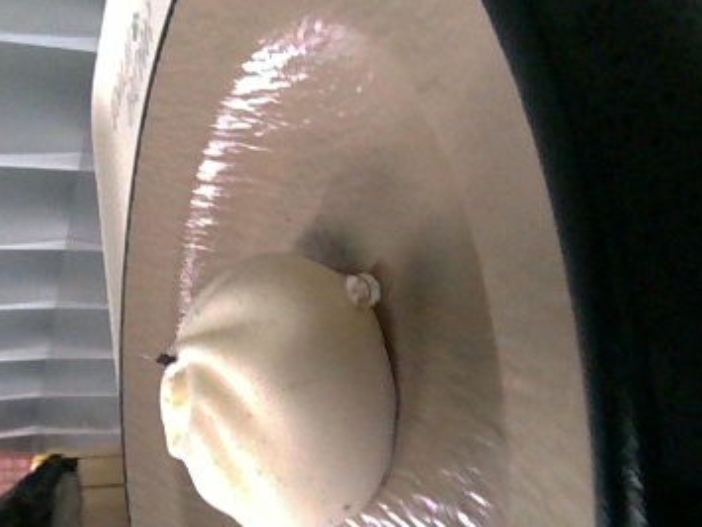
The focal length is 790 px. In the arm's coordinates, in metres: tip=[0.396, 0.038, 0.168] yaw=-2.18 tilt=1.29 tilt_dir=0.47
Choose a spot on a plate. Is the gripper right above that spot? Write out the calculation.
Plate: at (353, 113)
Where the gripper would land: (678, 452)
Gap right in the image ≈ -0.053 m
Gap up in the image ≈ 0.057 m
Image right, in the arm's axes = (cos(yaw), sin(yaw)) = (cos(-2.18), sin(-2.18)) = (-0.572, -0.820)
Image up, in the arm's axes = (-sin(yaw), cos(yaw)) = (0.820, -0.572)
Move = gap right × image right + gap up × image up = -0.053 × (-0.572, -0.820) + 0.057 × (0.820, -0.572) = (0.077, 0.011) m
Goal = tip + move = (0.396, 0.038) + (0.077, 0.011) = (0.473, 0.049) m
Distance to move = √(0.077² + 0.011²) = 0.078 m
Lined up (within 0.02 m)? 0.078 ≥ 0.02, so no
